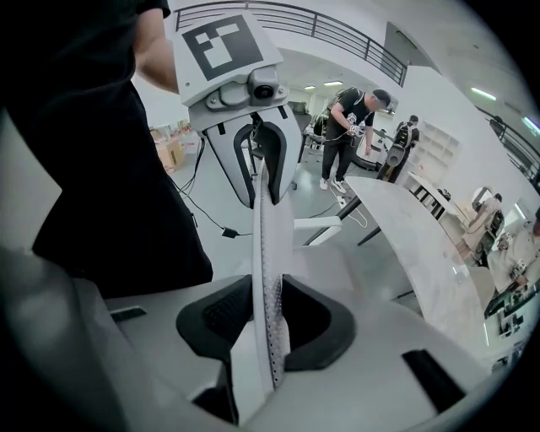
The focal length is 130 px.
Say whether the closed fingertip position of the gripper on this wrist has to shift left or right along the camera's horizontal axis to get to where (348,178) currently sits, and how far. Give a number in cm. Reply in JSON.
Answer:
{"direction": "right", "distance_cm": 36.6}

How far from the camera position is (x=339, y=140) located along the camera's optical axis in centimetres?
135.0

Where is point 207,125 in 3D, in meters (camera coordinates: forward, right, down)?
(0.111, -0.067, -0.095)

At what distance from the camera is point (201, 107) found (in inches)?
4.13

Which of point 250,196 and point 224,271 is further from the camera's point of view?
point 224,271

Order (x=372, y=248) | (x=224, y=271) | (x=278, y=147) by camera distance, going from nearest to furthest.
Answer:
(x=278, y=147) → (x=224, y=271) → (x=372, y=248)

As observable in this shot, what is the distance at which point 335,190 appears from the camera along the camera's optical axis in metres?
1.898

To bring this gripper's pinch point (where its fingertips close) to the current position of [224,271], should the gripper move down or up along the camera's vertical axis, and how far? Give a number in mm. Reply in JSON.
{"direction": "down", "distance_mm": 412}

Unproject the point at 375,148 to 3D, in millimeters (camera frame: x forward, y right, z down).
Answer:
(2478, 2677, -1711)

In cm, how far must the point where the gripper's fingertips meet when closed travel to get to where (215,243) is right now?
116.0

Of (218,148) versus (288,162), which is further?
(288,162)

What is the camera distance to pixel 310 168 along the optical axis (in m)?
2.308

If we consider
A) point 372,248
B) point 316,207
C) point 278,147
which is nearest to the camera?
point 278,147

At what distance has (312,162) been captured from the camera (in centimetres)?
252.9

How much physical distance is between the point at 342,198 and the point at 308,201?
2.042 feet

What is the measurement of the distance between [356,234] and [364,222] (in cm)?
31.0

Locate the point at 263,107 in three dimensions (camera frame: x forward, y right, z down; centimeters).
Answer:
(11.6, -0.7, -11.9)

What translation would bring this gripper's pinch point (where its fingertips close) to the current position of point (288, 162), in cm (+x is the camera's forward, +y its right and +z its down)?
(3.5, 2.8, -11.5)

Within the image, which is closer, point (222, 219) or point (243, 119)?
point (243, 119)

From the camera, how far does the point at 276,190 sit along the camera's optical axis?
15.1cm

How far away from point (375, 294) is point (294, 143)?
1390 mm

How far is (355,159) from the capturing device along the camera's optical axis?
113.52 inches

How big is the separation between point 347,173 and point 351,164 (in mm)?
771

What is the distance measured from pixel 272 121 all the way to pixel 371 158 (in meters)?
3.949

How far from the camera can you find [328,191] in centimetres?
184.7

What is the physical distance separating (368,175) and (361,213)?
1895mm

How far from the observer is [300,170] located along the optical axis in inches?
85.92
